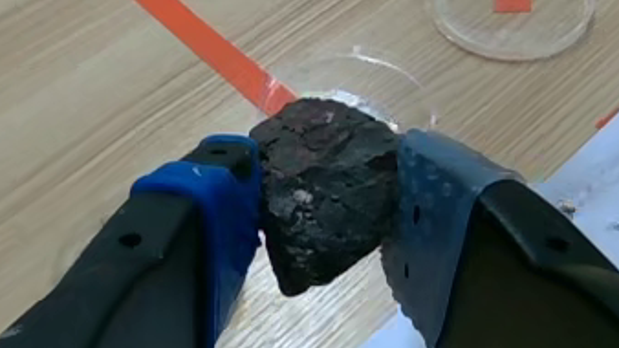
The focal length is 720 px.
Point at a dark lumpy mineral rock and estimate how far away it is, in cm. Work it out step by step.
Location: (330, 158)
Opposite edges: (321, 99), (339, 274)
Size in the image = √((339 - 321)² + (274 - 99)²) = 176 px
Physical size ≈ 3.3 cm
Distance = focal length · physical size / size in the image = 720 · 3.3 / 176 = 13.5 cm
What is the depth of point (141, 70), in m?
0.419
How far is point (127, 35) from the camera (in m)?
0.436
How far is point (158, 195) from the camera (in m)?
0.113
